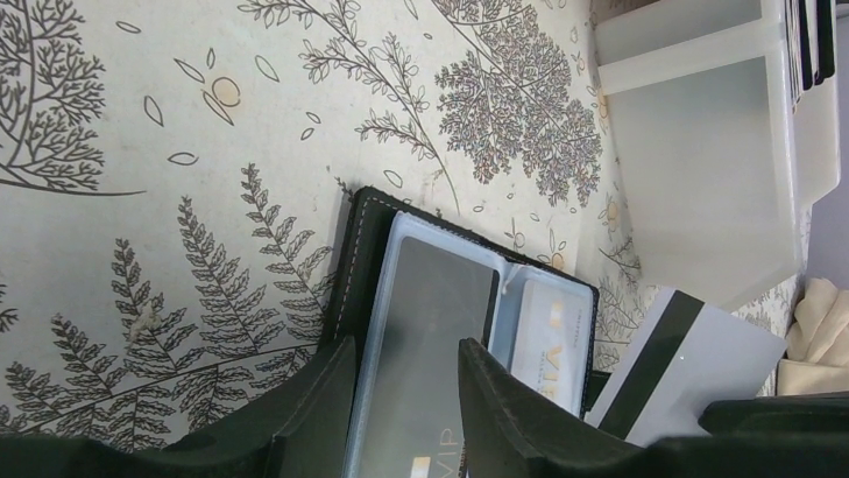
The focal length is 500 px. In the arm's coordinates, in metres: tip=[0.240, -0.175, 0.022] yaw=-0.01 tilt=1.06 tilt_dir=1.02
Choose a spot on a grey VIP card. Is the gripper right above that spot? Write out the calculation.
Grey VIP card: at (444, 288)
Where the gripper would land: (390, 345)
Error right in the picture ≈ 0.024 m
Error up in the picture ≈ 0.017 m
Picture right, in the arm's axes = (cos(yaw), sin(yaw)) = (cos(-0.01), sin(-0.01)) = (1.000, -0.010)
Picture up, in the arm's axes = (-sin(yaw), cos(yaw)) = (0.010, 1.000)
Move = error right × picture right + error up × picture up = 0.024 × (1.000, -0.010) + 0.017 × (0.010, 1.000) = (0.024, 0.017) m
Target = tip + move = (0.240, -0.175) + (0.024, 0.017) = (0.264, -0.158) m
Distance to move = √(0.024² + 0.017²) = 0.029 m
Lined up (within 0.02 m)? 0.029 ≥ 0.02, so no
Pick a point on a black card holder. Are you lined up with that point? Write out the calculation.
Black card holder: at (376, 206)
Where the gripper would land: (390, 345)
Error right in the picture ≈ -0.003 m
Error up in the picture ≈ 0.042 m
Picture right, in the arm's axes = (cos(yaw), sin(yaw)) = (cos(-0.01), sin(-0.01)) = (1.000, -0.010)
Picture up, in the arm's axes = (-sin(yaw), cos(yaw)) = (0.010, 1.000)
Move = error right × picture right + error up × picture up = -0.003 × (1.000, -0.010) + 0.042 × (0.010, 1.000) = (-0.003, 0.042) m
Target = tip + move = (0.240, -0.175) + (-0.003, 0.042) = (0.237, -0.133) m
Distance to move = √((-0.003)² + 0.042²) = 0.042 m
Lined up (within 0.02 m)? 0.042 ≥ 0.02, so no
